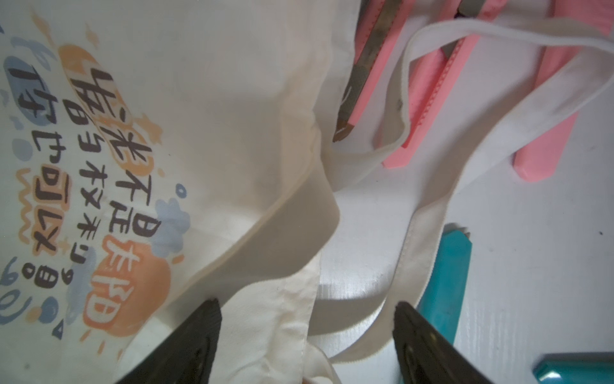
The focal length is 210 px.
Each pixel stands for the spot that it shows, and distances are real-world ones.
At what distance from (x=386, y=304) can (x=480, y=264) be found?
0.249 ft

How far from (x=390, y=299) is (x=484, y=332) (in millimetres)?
78

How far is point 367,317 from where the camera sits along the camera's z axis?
0.173m

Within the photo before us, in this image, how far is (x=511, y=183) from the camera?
155mm

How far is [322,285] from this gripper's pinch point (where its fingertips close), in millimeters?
84

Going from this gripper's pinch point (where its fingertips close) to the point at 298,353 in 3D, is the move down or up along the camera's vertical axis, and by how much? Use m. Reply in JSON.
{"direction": "down", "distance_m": 0.060}

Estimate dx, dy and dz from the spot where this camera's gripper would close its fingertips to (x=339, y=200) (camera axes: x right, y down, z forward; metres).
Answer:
(0.026, -0.043, 0.072)

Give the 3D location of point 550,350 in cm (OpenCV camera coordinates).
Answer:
(18.6, 11.4, 16.3)

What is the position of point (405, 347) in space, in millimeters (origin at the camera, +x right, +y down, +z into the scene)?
(38, 57, 83)

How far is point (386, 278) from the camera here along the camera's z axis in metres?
0.170

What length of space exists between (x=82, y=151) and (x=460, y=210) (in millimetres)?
311

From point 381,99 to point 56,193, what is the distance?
0.937 feet

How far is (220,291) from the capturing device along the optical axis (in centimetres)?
9.2

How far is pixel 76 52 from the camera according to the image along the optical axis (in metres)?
0.135

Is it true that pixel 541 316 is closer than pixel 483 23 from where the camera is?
No

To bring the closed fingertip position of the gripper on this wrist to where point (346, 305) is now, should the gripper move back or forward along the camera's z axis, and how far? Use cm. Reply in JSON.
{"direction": "forward", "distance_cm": 7.9}

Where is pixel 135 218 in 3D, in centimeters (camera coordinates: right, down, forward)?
(-14.6, 2.2, 18.2)

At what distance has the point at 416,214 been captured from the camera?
0.163 m

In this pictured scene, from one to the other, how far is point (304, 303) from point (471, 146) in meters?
0.165

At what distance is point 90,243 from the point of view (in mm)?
186

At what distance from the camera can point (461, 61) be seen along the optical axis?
0.144 meters

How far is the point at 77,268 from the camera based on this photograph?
184 mm

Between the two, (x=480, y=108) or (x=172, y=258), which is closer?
(x=480, y=108)

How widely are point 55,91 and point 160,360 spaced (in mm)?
217
